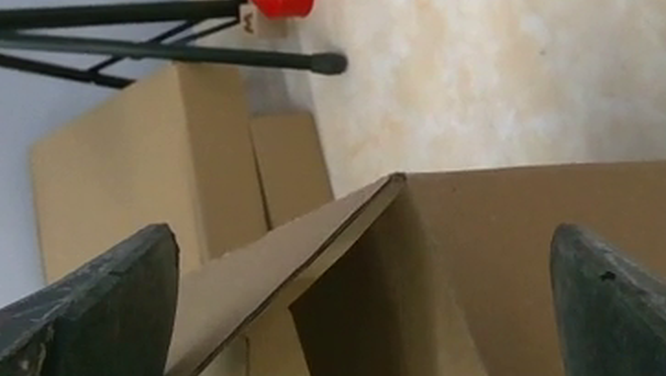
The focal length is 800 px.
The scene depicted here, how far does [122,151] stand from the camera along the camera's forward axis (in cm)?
66.2

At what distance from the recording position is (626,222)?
19.9 centimetres

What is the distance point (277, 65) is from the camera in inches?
24.35

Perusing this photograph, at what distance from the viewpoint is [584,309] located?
0.410ft

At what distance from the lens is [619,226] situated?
198 mm

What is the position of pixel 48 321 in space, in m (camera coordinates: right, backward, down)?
(-0.033, -0.097, 0.016)

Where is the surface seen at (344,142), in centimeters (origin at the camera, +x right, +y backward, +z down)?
(1.0, -64.4, -3.8)

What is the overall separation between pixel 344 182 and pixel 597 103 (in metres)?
0.27

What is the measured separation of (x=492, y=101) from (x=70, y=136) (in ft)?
1.32

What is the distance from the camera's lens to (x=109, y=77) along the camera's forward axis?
2.479 ft

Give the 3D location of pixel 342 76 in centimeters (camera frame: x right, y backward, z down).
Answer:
(0.8, -63.5, -9.0)

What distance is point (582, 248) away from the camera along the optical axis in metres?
0.13

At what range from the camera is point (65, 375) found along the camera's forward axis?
3.82 inches

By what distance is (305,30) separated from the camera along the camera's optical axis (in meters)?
0.67

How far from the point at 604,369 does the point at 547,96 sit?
36.5cm
